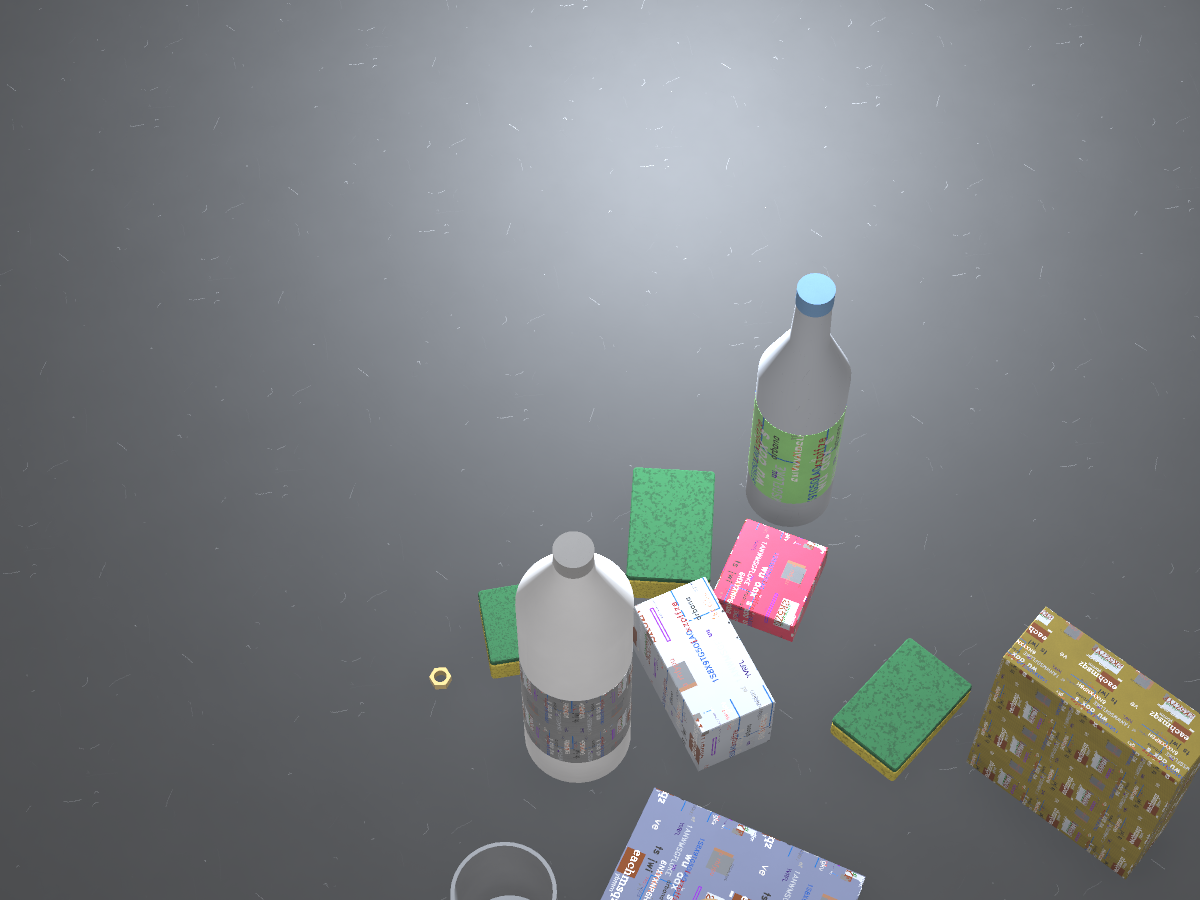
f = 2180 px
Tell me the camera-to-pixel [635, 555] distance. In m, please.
About 1.86 meters from the camera.

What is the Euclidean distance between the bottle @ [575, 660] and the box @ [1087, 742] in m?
The distance is about 0.39 meters.

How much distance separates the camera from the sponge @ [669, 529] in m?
That's 1.87 meters.

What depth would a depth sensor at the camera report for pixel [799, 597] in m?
1.85 meters or so.

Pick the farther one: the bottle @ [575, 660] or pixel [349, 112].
The more distant is pixel [349, 112].

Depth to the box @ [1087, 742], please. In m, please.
It's about 1.63 meters away.

